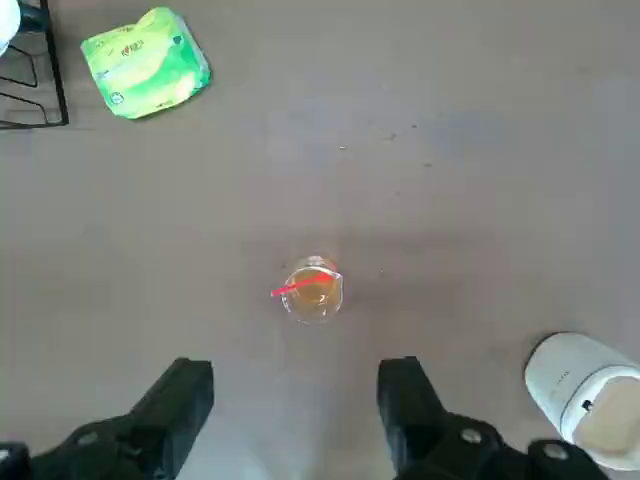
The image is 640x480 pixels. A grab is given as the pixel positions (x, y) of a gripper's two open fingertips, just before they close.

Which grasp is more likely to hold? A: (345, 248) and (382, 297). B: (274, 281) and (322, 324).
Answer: B

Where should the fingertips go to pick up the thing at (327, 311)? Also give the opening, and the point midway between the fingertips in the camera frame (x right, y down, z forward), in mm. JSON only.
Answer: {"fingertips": [[281, 276], [344, 288]], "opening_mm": 90, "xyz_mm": [-14, 55, 545]}

